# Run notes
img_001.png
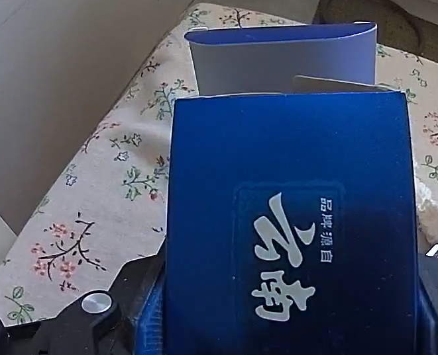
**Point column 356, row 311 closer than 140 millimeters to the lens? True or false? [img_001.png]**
true

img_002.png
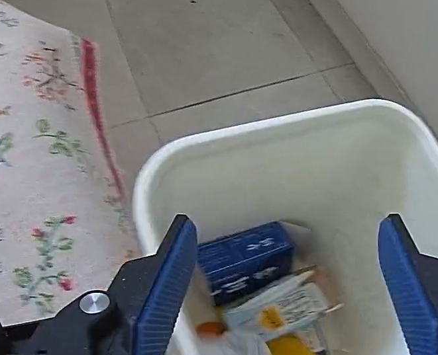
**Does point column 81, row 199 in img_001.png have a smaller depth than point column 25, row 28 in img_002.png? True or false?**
false

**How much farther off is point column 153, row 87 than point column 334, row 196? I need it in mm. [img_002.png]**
187

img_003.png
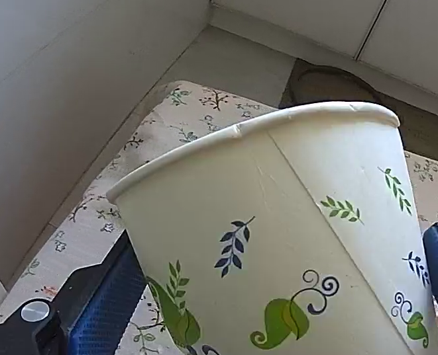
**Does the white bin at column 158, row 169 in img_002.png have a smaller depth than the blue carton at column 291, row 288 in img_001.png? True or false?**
false

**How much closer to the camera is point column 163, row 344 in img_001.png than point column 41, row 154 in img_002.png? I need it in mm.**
128

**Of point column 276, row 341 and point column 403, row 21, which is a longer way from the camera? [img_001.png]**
point column 403, row 21

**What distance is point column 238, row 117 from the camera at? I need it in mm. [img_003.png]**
455

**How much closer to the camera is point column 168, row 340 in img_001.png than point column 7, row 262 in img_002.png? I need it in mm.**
102

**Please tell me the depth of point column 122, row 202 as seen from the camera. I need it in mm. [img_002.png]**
257

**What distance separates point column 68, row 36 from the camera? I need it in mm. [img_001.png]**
457

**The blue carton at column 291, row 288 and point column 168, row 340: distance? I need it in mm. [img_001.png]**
30

